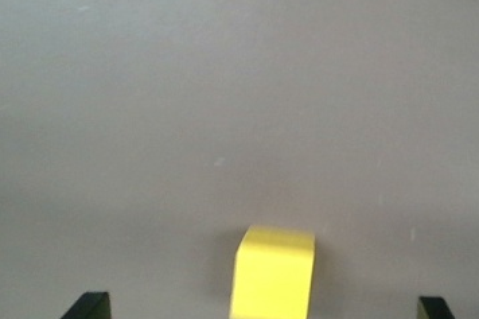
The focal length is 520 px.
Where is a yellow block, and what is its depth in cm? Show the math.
Pixel: (275, 259)
Edges: (235, 274), (310, 282)
Span in pixels = sqrt((310 - 235)**2 + (282 - 274)**2) = 75 px
Real span ~ 4.8 cm
Depth = focal length * real span / span in pixels = 520 * 4.8 / 75 = 33.3 cm
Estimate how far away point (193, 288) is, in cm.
39.0
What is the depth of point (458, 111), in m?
0.38
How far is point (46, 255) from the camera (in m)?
0.39
